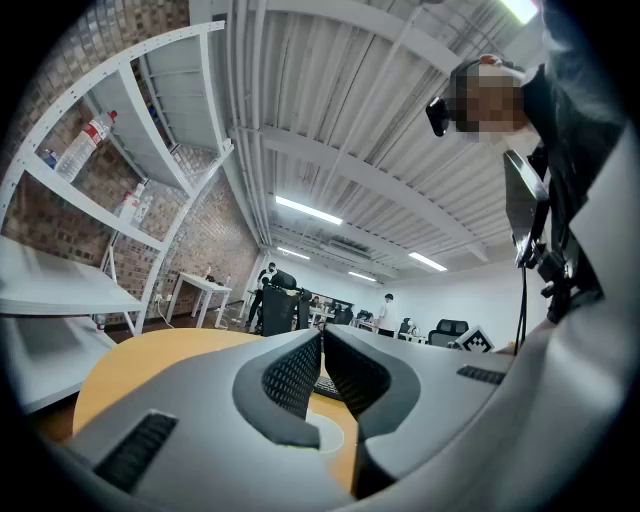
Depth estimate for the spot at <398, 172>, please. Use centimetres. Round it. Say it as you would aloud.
One hundred seventy-three centimetres.
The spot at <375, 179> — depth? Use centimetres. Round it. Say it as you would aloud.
One hundred seventy-eight centimetres.
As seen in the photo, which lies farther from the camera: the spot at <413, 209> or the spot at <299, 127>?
The spot at <413, 209>.
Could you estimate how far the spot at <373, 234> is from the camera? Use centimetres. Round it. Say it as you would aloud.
Three hundred thirty-five centimetres.
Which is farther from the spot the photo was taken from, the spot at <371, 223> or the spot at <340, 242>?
The spot at <340, 242>.
